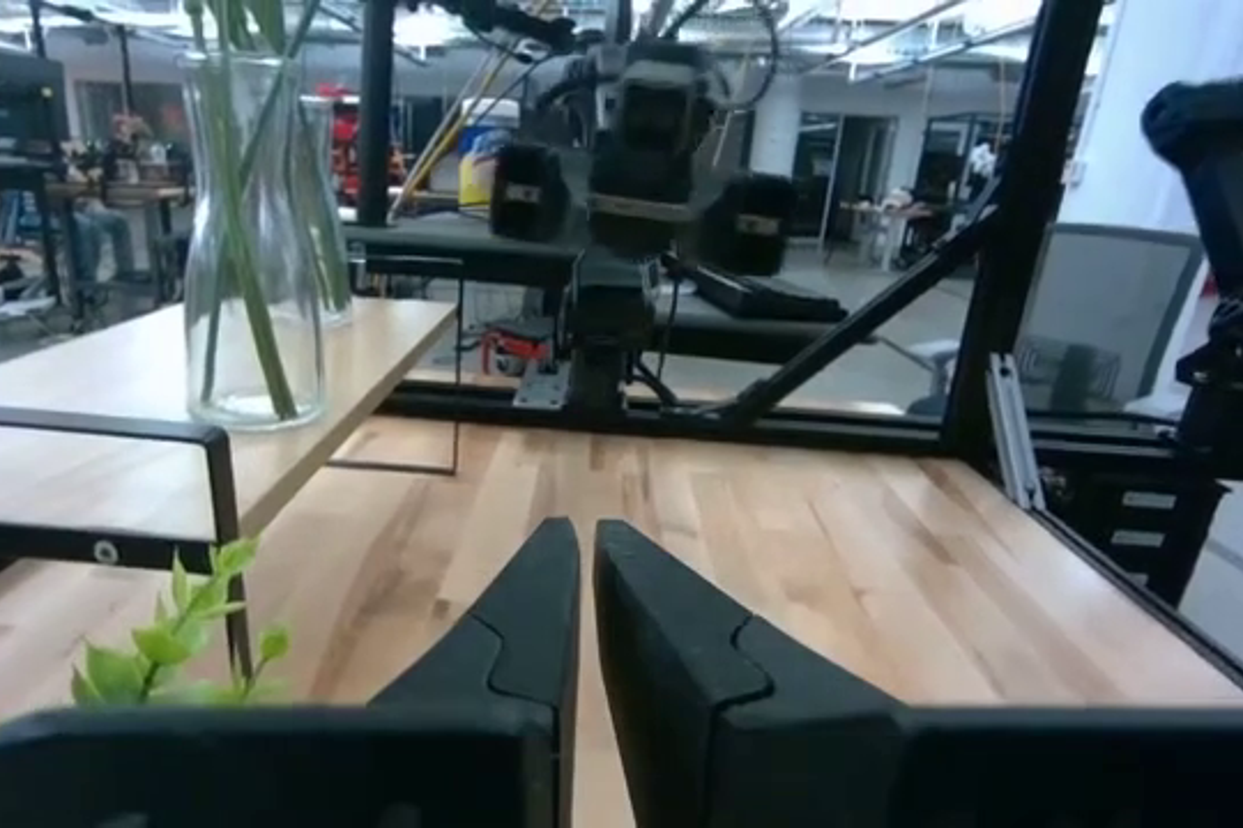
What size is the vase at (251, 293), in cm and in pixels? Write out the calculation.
True size ≈ 15.5 cm
Edges: (244, 57), (256, 429)
Apparent size = √((256 − 244)² + (429 − 57)²) = 372 px
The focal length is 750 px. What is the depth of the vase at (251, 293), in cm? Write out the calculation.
Depth = focal length × true size / apparent size = 750 × 15.5 / 372 = 31.2 cm
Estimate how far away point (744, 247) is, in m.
0.477
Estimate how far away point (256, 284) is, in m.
0.320
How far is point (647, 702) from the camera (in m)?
0.075
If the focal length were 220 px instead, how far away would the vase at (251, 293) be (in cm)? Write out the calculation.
Depth = focal length × true size / apparent size = 220 × 15.5 / 372 = 9.2 cm
